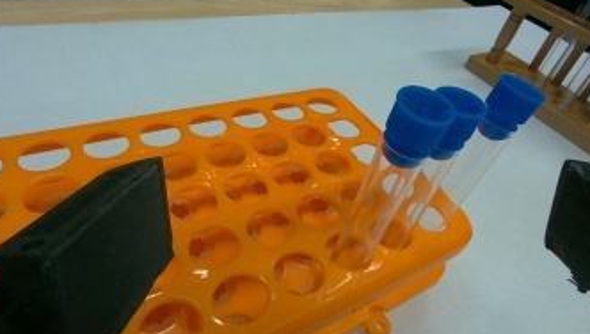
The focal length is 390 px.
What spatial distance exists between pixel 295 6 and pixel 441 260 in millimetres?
428

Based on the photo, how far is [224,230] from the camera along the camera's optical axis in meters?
0.149

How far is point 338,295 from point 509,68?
366 millimetres

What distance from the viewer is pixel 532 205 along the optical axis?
0.261 metres

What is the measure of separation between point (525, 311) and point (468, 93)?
146mm

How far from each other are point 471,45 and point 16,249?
51.0cm

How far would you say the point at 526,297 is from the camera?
0.204 metres

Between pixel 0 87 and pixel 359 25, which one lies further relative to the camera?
pixel 359 25

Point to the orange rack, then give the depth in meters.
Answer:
(239,238), 0.146 meters

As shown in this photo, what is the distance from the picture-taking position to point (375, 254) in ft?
0.490

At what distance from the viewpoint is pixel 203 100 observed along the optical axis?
0.288 meters

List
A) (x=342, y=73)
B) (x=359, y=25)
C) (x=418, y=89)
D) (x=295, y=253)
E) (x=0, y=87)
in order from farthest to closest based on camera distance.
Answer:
(x=359, y=25), (x=342, y=73), (x=0, y=87), (x=295, y=253), (x=418, y=89)

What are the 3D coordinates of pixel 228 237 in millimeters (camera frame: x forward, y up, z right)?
(149, -27, -25)

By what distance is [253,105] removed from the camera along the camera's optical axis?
0.690 ft

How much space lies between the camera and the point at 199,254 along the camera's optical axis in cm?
14.6

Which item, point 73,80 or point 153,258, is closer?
point 153,258

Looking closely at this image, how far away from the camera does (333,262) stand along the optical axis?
14.5 cm

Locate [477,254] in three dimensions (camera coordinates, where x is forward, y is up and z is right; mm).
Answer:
(221, -52, 108)
